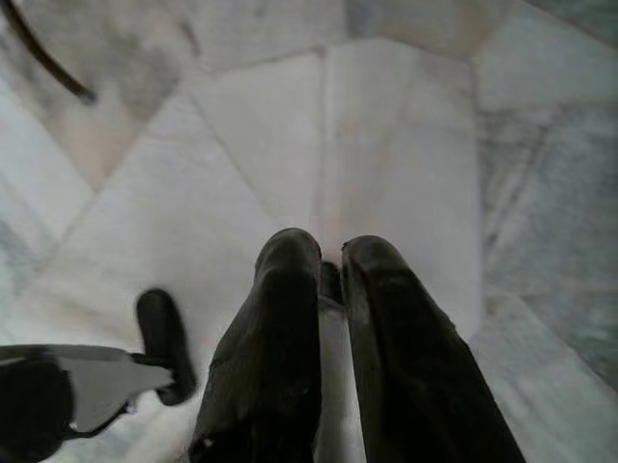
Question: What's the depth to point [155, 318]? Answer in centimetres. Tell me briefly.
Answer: In this image, the depth of point [155, 318] is roughly 63 cm.

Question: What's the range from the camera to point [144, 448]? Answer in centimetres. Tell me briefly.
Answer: The estimated depth of point [144, 448] from the camera is 68 cm.

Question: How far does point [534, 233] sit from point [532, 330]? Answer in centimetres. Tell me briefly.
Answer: The distance separating point [532, 330] and point [534, 233] is roughly 16 cm.

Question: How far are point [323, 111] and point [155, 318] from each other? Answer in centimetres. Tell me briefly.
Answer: Taking depth into account, point [323, 111] and point [155, 318] are 44 cm apart.

